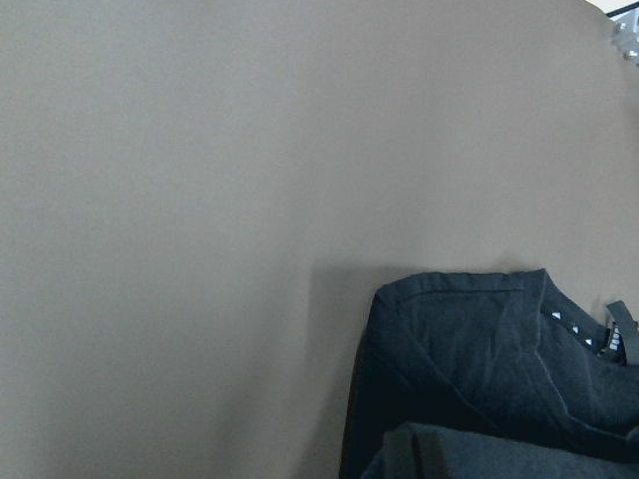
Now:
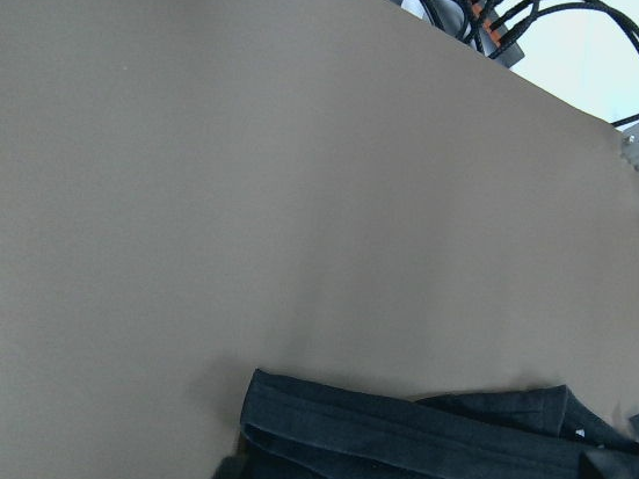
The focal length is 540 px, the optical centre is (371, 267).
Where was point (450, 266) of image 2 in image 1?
[454, 116]
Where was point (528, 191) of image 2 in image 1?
[526, 63]
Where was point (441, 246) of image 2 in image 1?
[447, 98]
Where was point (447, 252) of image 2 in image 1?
[451, 104]
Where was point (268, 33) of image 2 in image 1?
out of view
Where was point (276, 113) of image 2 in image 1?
out of view
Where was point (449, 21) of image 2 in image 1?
out of view
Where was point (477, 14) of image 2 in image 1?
out of view
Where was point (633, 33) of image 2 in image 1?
out of view
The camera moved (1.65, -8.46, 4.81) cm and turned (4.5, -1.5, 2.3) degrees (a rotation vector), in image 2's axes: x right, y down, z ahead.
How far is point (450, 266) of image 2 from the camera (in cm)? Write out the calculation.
In image 1: (454, 116)
Lens distortion: small
Without the rotation = (454, 116) rotated by (-4.5, 1.5, -2.3) degrees = (462, 157)
Parallax in y = 157 - 266 = -109 px
Pixels from centre = 157 - 267 = -110 px
Depth = (focal length × move down - pixels from centre × move ahead) / parallax = (540 × (-8.46) - (-110) × 4.81) / (-109) = (-4568.4 - (-529.1)) / (-109) = -4039.3 / (-109) = 37.1 cm
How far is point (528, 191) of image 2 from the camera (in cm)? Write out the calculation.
In image 1: (526, 63)
Lens distortion: small
Without the rotation = (526, 63) rotated by (-4.5, 1.5, -2.3) degrees = (530, 103)
Parallax in y = 103 - 191 = -88 px
Pixels from centre = 103 - 267 = -164 px
Depth = (focal length × move down - pixels from centre × move ahead) / parallax = (540 × (-8.46) - (-164) × 4.81) / (-88) = (-4568.4 - (-788.84)) / (-88) = -3779.56 / (-88) = 42.9 cm
